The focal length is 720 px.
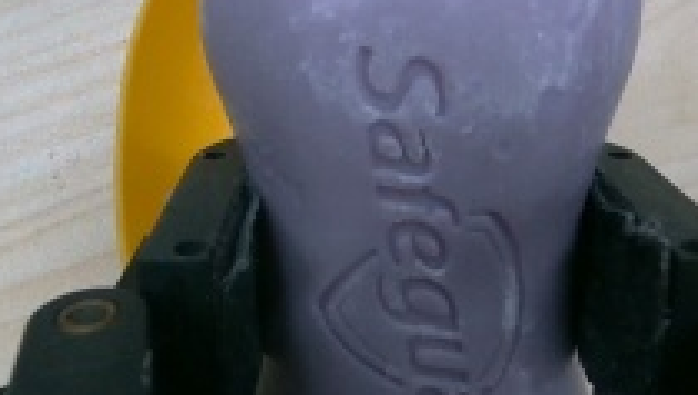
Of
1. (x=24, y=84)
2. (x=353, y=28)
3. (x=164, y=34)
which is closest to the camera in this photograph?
(x=353, y=28)

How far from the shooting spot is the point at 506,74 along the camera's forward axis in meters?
0.070

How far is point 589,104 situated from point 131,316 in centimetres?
5.1

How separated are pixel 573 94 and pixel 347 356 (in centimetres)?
3.7

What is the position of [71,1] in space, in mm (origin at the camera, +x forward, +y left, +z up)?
(180, 71, 50)

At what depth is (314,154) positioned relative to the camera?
0.246ft

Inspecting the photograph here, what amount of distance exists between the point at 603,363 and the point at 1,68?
0.159 metres

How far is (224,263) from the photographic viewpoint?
75 mm

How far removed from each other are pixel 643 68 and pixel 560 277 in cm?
12.8

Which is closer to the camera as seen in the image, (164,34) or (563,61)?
(563,61)

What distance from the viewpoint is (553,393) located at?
86 millimetres

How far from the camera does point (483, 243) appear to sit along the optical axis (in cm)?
7.7

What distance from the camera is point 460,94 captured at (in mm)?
70

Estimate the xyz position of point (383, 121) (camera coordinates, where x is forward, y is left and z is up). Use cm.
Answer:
(7.2, -0.4, 0.8)

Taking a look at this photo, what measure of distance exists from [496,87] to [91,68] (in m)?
0.138

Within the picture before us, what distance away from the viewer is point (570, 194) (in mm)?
81

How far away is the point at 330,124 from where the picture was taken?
7.3 cm

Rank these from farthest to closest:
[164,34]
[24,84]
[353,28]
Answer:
[24,84] > [164,34] > [353,28]

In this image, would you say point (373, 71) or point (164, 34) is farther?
point (164, 34)

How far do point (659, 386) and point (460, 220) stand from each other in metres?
0.026

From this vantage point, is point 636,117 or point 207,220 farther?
point 636,117

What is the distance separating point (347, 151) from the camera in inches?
2.90

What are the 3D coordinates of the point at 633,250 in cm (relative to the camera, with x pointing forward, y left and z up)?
(7.7, -3.0, -0.6)
